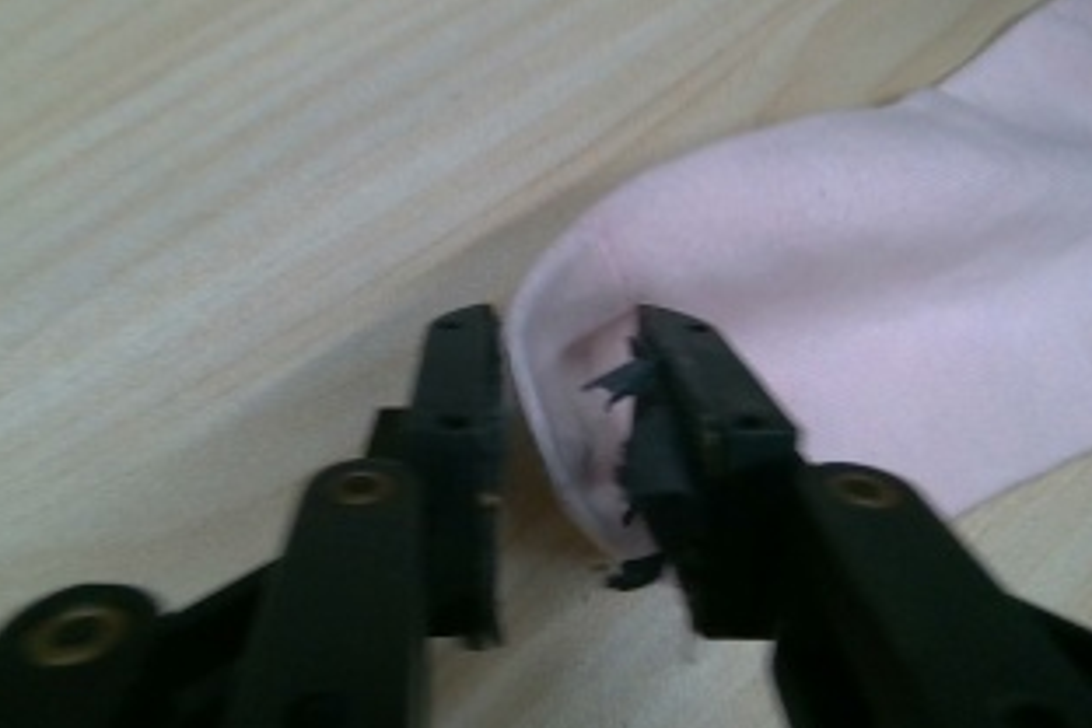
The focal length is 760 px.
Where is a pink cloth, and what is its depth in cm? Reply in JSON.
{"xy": [957, 253], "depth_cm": 11.5}
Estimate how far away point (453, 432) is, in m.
0.074
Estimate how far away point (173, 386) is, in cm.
11.3
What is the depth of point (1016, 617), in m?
0.056
